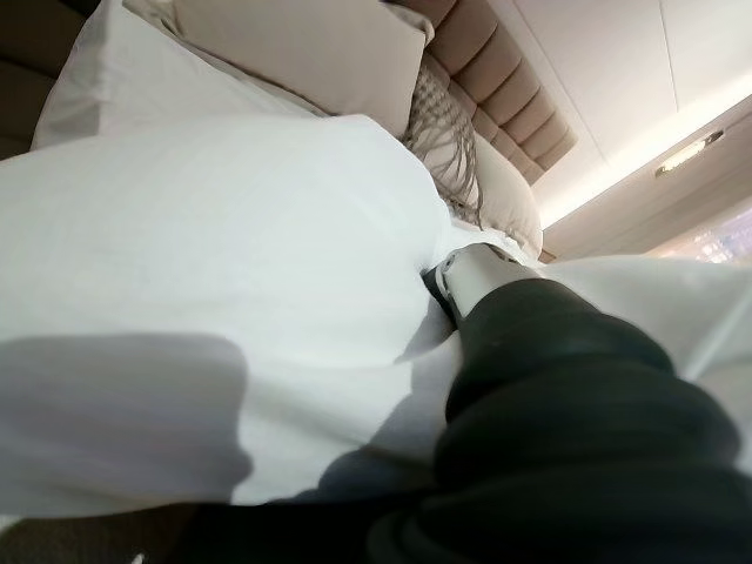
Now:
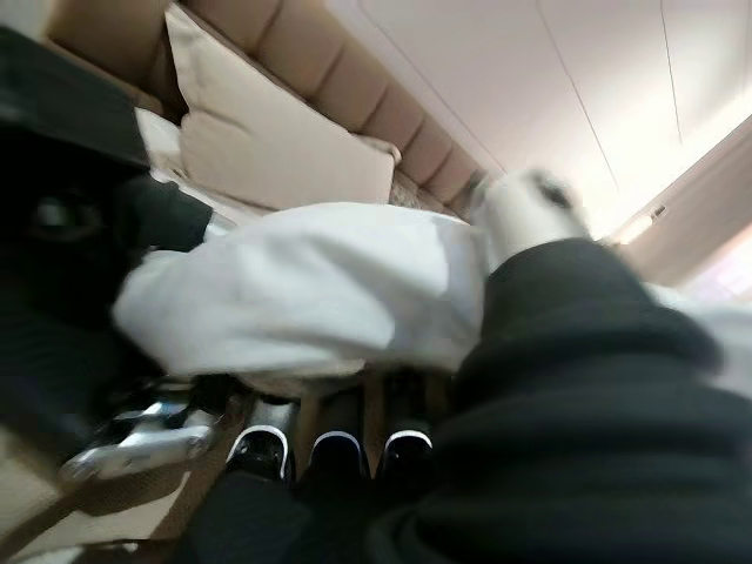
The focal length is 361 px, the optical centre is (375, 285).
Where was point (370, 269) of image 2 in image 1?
moved
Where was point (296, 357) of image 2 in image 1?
moved
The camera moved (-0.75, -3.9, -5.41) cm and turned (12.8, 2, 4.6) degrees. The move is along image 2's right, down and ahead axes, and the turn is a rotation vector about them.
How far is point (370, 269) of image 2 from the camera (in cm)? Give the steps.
In image 1: it moved, so can't triangulate
Depth ≈ 8.1 cm
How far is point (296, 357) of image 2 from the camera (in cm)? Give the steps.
In image 1: it moved, so can't triangulate
Depth ≈ 8.0 cm
